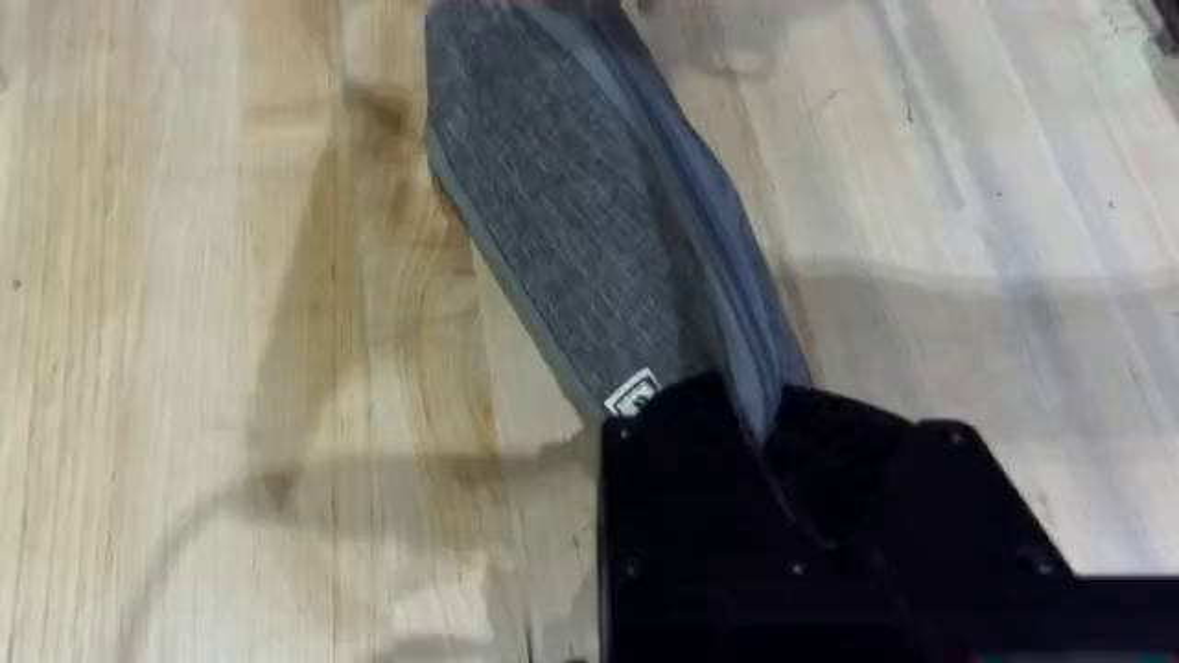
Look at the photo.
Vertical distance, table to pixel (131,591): 0.0 cm
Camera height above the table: 26.2 cm
